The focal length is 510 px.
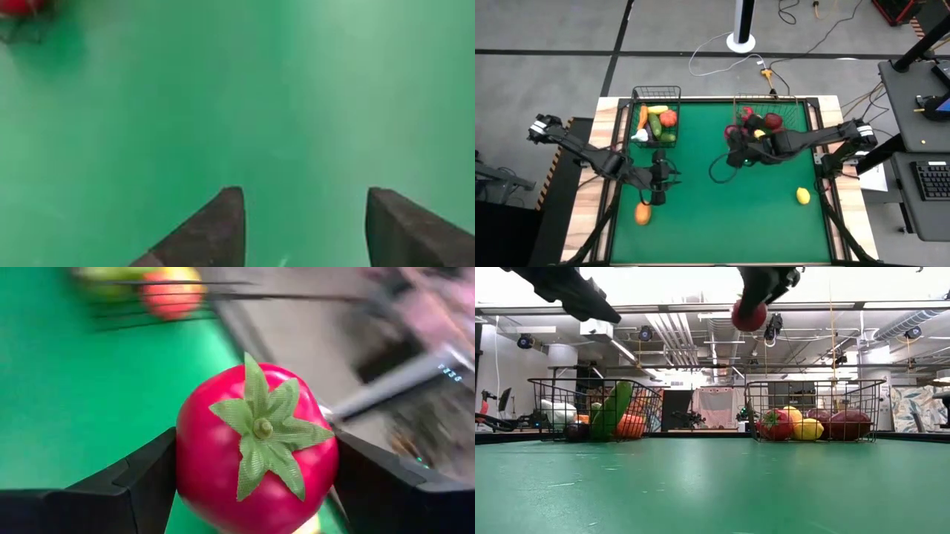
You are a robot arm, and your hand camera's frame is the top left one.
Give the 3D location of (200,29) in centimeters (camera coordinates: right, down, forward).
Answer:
(-2.8, -8.1, 39.0)

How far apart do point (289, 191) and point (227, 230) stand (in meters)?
0.22

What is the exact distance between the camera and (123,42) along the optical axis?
393 mm

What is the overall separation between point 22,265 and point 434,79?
0.28 meters

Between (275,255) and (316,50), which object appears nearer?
(275,255)

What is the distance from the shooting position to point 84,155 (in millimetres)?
338

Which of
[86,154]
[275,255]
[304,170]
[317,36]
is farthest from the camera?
[317,36]

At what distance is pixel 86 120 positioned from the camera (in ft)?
1.16

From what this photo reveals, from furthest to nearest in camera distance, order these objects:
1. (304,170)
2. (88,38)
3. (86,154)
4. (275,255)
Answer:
1. (88,38)
2. (86,154)
3. (304,170)
4. (275,255)

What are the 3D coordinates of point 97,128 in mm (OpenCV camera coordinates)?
(-95, -3, 350)

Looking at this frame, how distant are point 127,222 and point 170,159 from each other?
0.156ft

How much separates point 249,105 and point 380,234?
252 mm

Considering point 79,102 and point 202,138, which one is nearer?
point 202,138

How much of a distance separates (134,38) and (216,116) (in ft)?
0.34

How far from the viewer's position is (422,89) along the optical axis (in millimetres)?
329

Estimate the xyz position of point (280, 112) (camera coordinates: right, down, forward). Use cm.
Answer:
(2.9, -1.4, 33.6)

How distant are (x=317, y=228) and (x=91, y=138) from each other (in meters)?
0.16

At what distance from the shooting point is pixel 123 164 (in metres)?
0.33

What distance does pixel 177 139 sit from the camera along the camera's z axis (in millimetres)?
335

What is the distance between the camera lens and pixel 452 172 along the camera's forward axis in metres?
0.29

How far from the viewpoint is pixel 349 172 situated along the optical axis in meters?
0.30

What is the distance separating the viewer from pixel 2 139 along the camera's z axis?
35.6 cm

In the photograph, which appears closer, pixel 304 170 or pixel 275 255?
pixel 275 255
